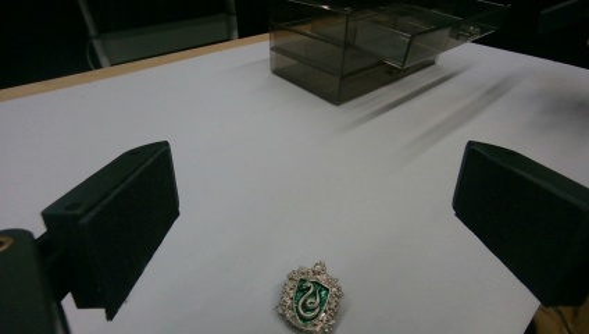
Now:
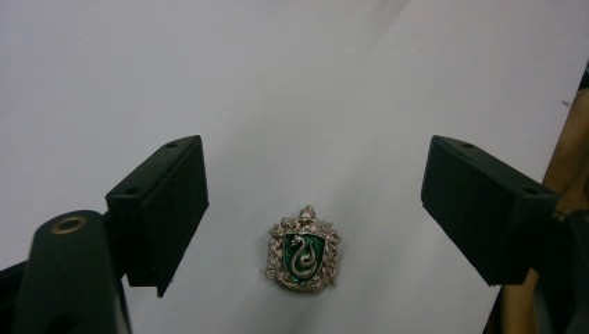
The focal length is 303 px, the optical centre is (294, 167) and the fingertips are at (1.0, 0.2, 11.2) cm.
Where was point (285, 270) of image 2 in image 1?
[293, 308]
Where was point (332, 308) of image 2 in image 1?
out of view
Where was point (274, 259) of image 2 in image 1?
[286, 297]
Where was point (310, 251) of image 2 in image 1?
[316, 297]
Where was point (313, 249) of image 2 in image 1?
[318, 296]
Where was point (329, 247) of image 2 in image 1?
[332, 297]
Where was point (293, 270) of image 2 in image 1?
[299, 310]
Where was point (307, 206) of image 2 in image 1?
[321, 261]
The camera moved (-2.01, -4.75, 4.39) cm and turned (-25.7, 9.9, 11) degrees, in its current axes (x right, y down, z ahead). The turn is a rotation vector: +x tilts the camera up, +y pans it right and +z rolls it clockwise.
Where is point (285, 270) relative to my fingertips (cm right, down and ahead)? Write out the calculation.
In image 1: (293, 308)
Lens distortion: small
With the camera's turn undone = (293, 308) rotated by (25.7, -9.9, -11) degrees = (254, 167)
Shift in y = 167 − 270 = -103 px
Pixels from centre = 167 − 167 = 0 px
Depth = (focal length × move down − pixels from centre × move ahead) / shift = (303 × (-4.75) − 0 × 4.39) / (-103) = (-1439.25 − 0) / (-103) = -1439.25 / (-103) = 14.0 cm
Right of the camera = (x − centre x) × depth / focal length = (285 − 294) × 14.0 / 303 = -0.4 cm
Down from the camera = (y − centre y) × depth / focal length = (270 − 167) × 14.0 / 303 = 4.8 cm
From the fingertips = (right, down, depth) − fingertips = (-0.4, 4.8, 14.0) − (1.0, 0.2, 11.2) = (-1.4, 4.6, 2.8) cm
If I closed now, would that point be between the fingertips? no
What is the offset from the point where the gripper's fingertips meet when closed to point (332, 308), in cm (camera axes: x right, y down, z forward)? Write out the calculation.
In image 1: out of view, so can't triangulate
Estimated depth ≈ 14.1 cm
Right of the camera = (x − centre x) × depth / focal length = (332 − 294) × 14.1 / 303 = 1.8 cm
Down from the camera = (y − centre y) × depth / focal length = (308 − 167) × 14.1 / 303 = 6.6 cm
From the fingertips = (right, down, depth) − fingertips = (1.8, 6.6, 14.1) − (1.0, 0.2, 11.2) = (0.8, 6.4, 2.9) cm
If I closed now, would that point be between the fingertips? no
